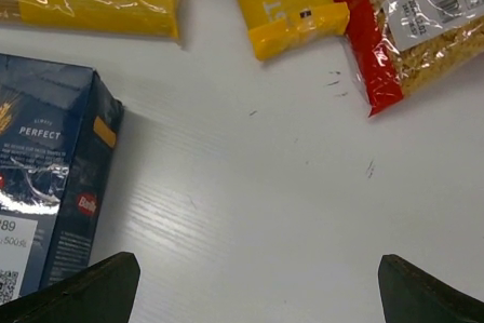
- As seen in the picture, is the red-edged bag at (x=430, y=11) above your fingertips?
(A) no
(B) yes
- B
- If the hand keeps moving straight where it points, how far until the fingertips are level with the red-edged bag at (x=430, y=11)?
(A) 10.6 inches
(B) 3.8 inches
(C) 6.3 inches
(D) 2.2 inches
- A
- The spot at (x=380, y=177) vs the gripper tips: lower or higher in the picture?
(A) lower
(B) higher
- B
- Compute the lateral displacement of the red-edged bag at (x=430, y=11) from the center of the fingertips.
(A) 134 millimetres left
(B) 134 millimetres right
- B
